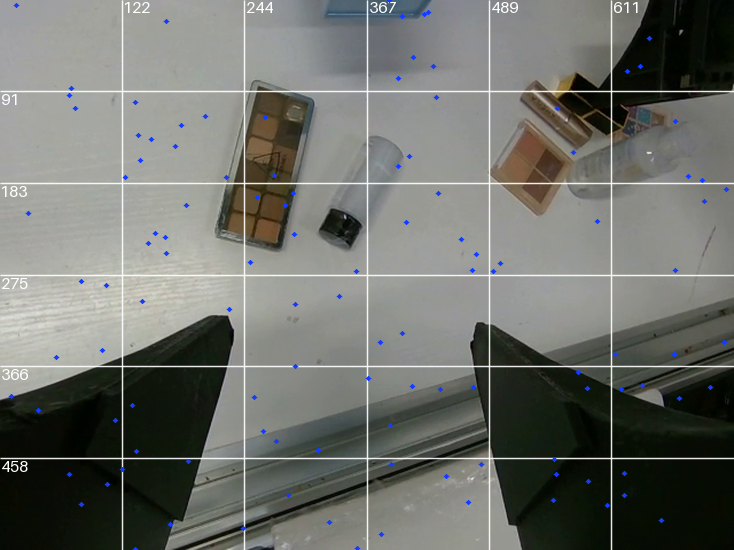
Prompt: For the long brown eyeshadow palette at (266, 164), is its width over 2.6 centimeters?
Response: Yes.

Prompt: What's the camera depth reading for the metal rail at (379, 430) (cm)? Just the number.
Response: 38.0

